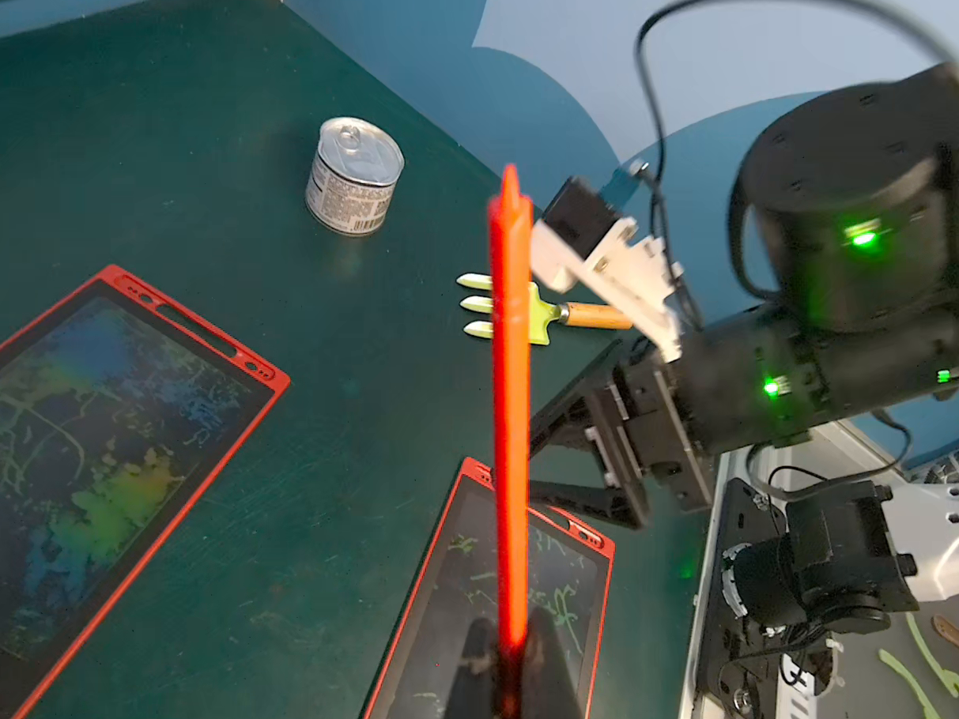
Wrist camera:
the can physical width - 6.7 cm
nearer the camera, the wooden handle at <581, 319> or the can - The can
